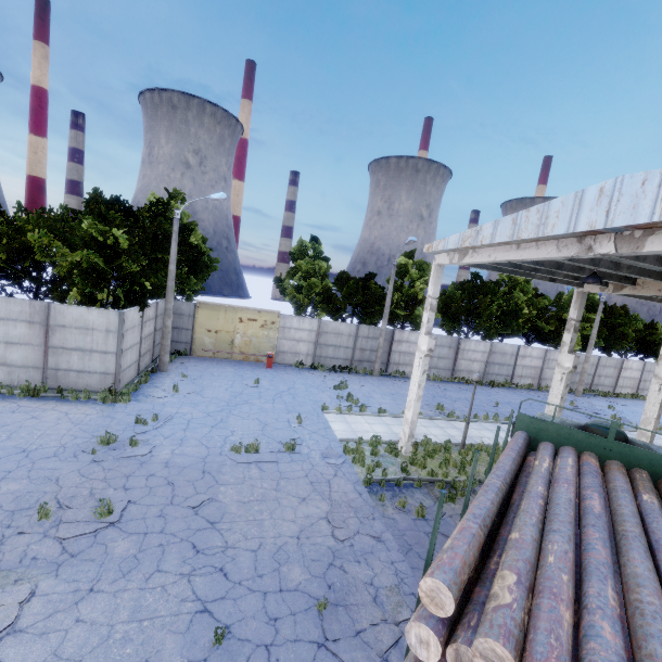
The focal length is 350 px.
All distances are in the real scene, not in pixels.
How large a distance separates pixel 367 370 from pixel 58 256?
20.5 m

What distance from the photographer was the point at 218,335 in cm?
2456

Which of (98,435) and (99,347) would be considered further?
(99,347)

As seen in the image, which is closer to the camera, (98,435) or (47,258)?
(98,435)

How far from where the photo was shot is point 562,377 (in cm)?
1525

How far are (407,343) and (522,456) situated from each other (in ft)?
71.5

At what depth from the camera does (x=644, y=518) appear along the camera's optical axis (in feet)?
16.1

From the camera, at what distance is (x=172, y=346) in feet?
78.4

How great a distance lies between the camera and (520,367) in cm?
3099

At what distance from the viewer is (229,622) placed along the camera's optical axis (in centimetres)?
609

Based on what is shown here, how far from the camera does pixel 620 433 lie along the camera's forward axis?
24.6 ft

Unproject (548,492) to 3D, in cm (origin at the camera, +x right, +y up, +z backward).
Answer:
(333, -248, -528)

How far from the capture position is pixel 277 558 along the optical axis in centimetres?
768

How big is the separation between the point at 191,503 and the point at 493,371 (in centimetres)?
2787

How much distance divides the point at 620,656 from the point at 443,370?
1080 inches

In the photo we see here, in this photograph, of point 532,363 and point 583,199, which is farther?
point 532,363

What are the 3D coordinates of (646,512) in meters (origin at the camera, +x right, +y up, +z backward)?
(4.57, -2.64, -4.99)

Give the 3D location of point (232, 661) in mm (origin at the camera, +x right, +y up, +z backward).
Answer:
(-1569, -5292, -5459)

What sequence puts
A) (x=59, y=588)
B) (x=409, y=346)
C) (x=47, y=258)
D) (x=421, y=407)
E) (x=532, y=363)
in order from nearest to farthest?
1. (x=59, y=588)
2. (x=47, y=258)
3. (x=421, y=407)
4. (x=409, y=346)
5. (x=532, y=363)

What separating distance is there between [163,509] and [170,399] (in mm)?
7928

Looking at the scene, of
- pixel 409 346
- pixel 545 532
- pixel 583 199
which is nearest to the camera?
pixel 545 532

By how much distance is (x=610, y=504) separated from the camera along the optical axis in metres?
5.23

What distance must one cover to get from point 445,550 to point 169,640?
5.21m
